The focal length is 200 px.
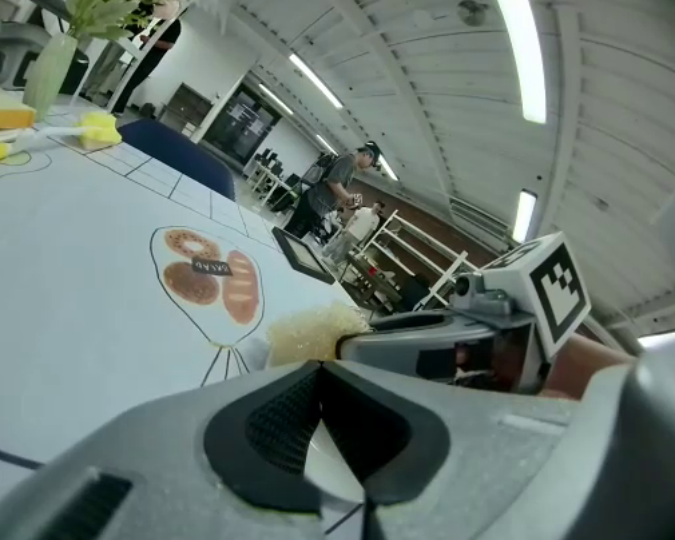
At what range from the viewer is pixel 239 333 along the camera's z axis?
0.149 metres

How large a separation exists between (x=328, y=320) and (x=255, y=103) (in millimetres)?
5489

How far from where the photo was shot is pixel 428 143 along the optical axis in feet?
8.912

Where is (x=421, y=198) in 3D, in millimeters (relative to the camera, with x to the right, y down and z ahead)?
(2035, -1694, 4525)

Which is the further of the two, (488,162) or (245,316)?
(488,162)

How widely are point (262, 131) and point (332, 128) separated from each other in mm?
1668

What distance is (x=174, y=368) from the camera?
88 mm

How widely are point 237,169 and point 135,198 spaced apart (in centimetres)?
516.1

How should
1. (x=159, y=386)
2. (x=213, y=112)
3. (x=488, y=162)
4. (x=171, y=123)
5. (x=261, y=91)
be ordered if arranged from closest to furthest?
(x=159, y=386)
(x=488, y=162)
(x=171, y=123)
(x=213, y=112)
(x=261, y=91)

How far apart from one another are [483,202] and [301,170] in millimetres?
3916

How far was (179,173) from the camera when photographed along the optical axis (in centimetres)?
31.1

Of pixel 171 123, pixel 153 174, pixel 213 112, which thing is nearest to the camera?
pixel 153 174

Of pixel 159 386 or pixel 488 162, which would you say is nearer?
pixel 159 386

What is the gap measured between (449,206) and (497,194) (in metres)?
1.107

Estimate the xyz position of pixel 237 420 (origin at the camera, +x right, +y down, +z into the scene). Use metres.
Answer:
(-0.030, 0.048, 0.050)

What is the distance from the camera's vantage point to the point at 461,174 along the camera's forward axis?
300.2 centimetres

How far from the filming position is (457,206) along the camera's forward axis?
142.81 inches

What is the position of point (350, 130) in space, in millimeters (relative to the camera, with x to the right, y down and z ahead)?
(338, -3032, 3847)

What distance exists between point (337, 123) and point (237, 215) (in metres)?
4.751

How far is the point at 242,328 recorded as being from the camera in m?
0.156

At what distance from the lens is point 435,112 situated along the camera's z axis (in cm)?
223.3

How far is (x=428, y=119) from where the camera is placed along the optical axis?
2.438 metres

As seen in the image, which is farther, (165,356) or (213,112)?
(213,112)
